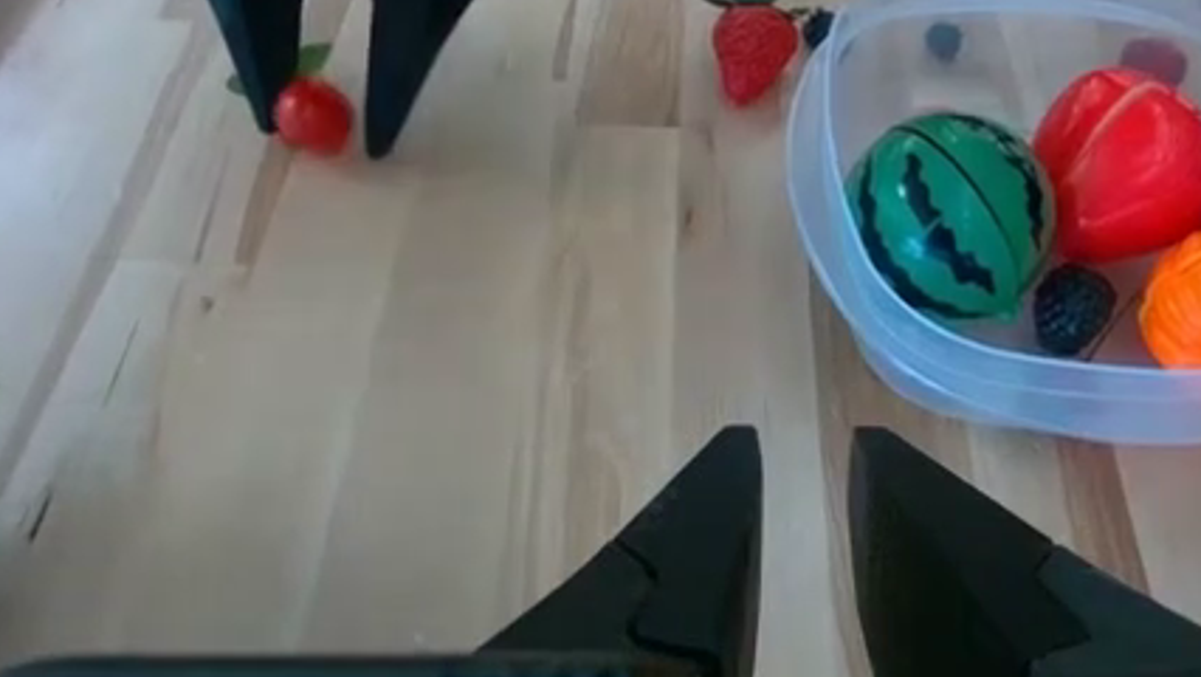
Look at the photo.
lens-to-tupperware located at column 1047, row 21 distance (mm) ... 341
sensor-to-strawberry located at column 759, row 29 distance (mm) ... 330
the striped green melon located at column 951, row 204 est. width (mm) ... 53
